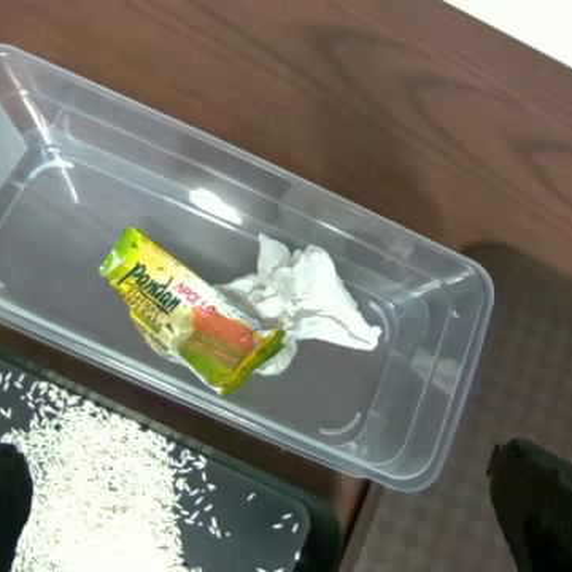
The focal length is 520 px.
If the photo were rotated 180 degrees, which side of the snack wrapper would the tissue be on, right or left?
Left
If the image were rotated 180 degrees, which side would the snack wrapper be on, right or left?
Right
